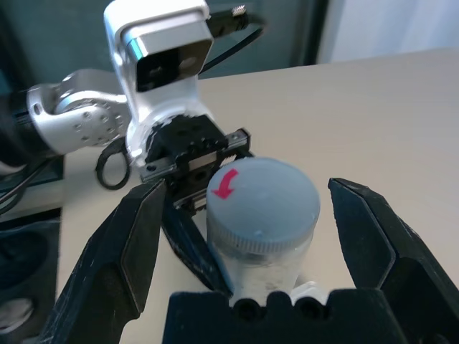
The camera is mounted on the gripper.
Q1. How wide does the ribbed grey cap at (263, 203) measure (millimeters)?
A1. 55 millimeters

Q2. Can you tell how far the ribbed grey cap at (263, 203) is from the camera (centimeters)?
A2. 13.7 centimeters

